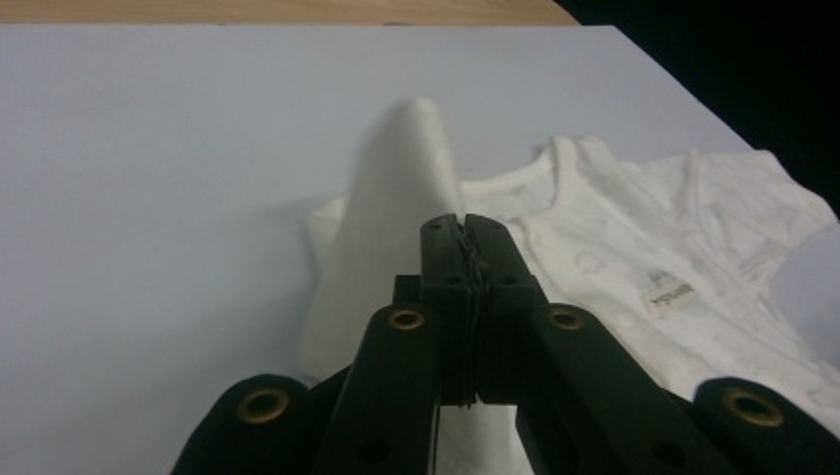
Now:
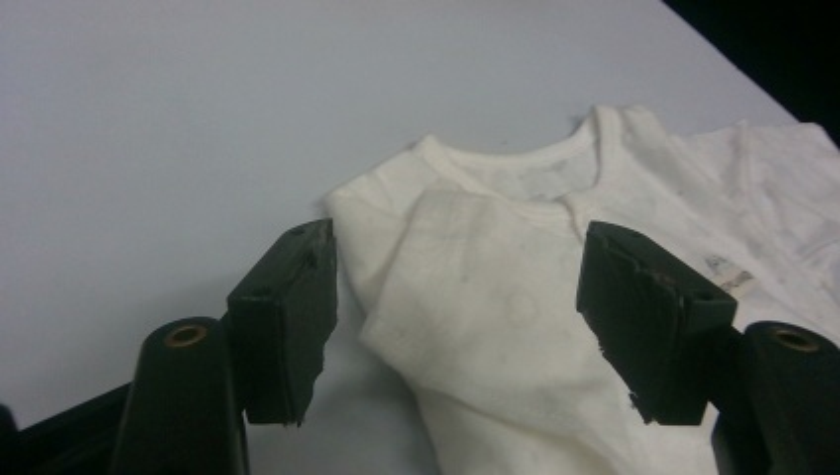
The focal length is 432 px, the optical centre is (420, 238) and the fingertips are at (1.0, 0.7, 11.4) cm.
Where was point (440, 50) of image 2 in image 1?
[417, 87]
